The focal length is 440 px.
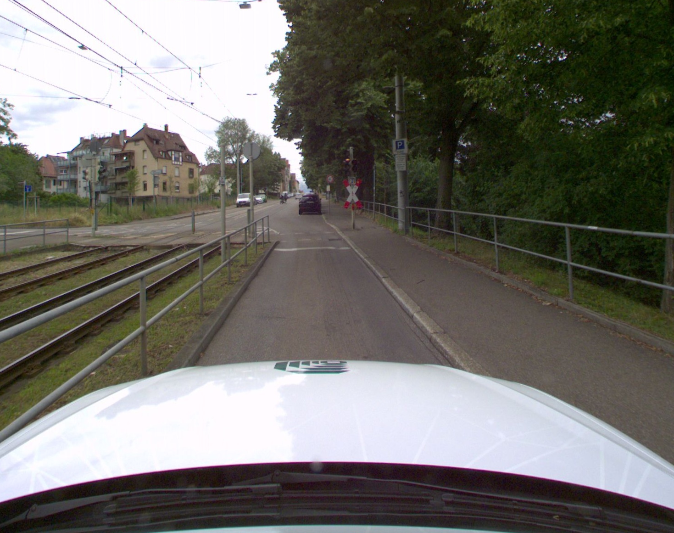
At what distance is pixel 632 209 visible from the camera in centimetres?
812

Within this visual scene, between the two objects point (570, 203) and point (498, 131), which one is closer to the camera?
point (570, 203)

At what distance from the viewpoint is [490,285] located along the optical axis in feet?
22.9

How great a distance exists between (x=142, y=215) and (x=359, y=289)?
93.2ft

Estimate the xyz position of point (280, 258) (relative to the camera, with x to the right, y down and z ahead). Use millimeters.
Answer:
(-1459, -217, 11218)

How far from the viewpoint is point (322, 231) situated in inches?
795

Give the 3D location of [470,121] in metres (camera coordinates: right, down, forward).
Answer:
(4.08, -4.39, 13.48)

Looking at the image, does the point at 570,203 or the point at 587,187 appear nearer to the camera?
the point at 587,187

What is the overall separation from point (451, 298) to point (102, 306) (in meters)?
6.31

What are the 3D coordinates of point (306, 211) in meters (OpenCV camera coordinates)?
(-2.51, -4.37, 35.18)

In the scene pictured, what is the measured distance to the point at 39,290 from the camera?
31.8 ft

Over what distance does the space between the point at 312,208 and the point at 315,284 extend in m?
27.2

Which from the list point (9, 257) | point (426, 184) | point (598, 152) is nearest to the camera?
point (598, 152)

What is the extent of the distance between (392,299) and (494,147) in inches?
406

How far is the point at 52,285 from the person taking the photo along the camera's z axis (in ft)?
33.7

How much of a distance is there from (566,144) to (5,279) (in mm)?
13245

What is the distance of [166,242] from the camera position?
676 inches

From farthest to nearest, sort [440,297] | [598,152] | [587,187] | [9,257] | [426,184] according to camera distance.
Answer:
1. [426,184]
2. [9,257]
3. [598,152]
4. [587,187]
5. [440,297]

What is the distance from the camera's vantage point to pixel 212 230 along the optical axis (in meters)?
21.4

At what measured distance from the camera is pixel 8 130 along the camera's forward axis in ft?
162

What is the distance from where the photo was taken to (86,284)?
34.0ft

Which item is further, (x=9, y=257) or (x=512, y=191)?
(x=9, y=257)

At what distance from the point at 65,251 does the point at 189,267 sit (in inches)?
293
